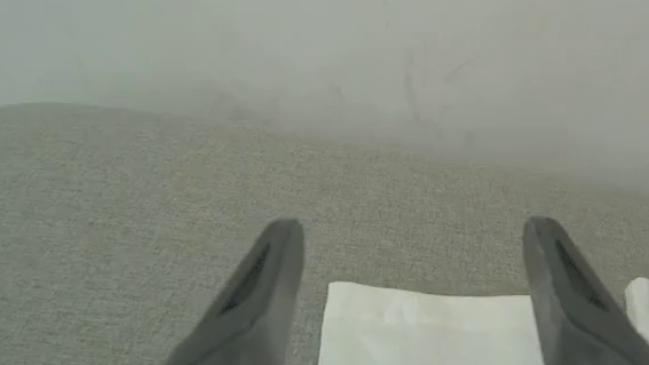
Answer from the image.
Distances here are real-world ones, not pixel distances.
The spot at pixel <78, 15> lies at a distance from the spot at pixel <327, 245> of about 33.0 centimetres.
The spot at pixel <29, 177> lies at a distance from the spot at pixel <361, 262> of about 19.7 centimetres.
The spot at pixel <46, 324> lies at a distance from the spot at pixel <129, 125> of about 15.3 centimetres.
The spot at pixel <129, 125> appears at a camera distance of 39.5 centimetres.
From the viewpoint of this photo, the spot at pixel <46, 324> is 28.0 centimetres away.
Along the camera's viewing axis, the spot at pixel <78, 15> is 49.9 centimetres out.
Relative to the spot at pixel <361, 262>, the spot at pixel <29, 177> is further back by 5.7 centimetres.
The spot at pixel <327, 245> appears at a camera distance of 30.4 centimetres.
